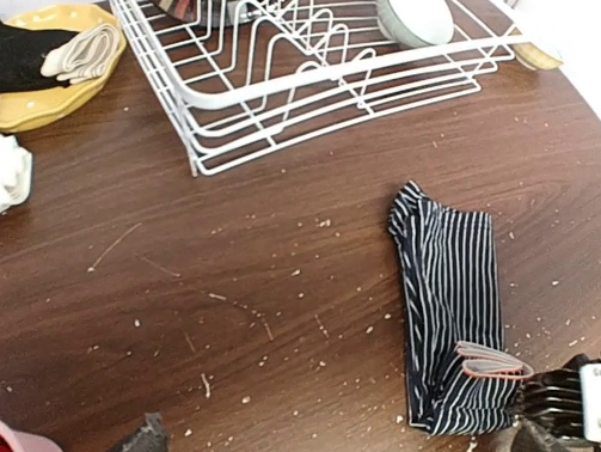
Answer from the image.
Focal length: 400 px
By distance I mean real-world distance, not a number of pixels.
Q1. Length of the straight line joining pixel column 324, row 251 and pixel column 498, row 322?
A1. 16.2 centimetres

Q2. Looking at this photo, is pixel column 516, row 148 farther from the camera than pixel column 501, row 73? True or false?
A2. False.

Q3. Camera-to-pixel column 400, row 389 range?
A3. Somewhere near 27.0 centimetres.

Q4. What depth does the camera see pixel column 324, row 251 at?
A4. That's 31.4 centimetres.

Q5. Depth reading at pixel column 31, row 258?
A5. 26.1 centimetres, roughly.

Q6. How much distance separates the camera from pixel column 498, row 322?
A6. The depth is 30.6 centimetres.

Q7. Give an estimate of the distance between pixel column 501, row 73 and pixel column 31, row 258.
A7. roughly 61.5 centimetres

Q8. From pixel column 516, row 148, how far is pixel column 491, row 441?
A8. They're about 33.8 centimetres apart.

